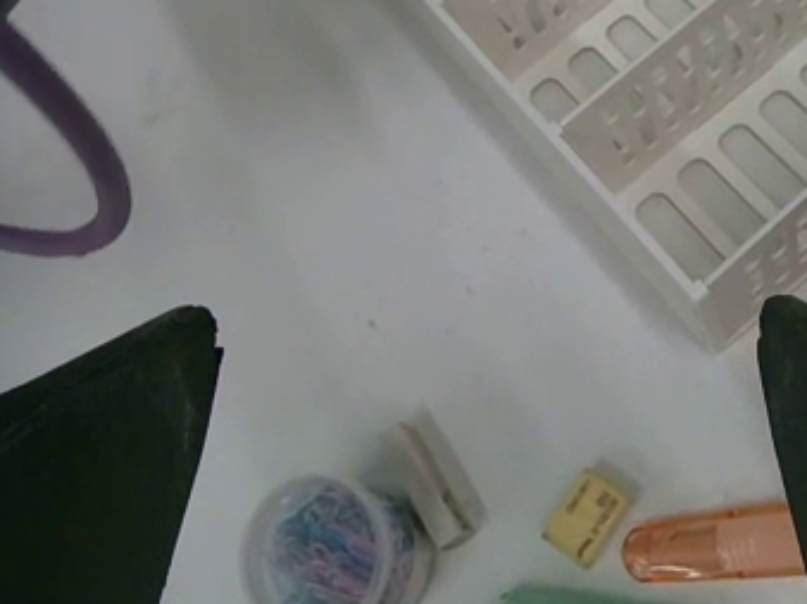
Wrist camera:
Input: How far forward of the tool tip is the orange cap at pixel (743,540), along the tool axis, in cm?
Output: Around 4.4 cm.
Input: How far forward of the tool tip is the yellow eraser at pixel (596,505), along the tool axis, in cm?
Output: Around 6.3 cm.
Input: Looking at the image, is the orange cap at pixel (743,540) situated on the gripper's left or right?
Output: Right.
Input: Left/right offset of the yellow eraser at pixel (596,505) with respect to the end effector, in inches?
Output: Right by 1.4 in.
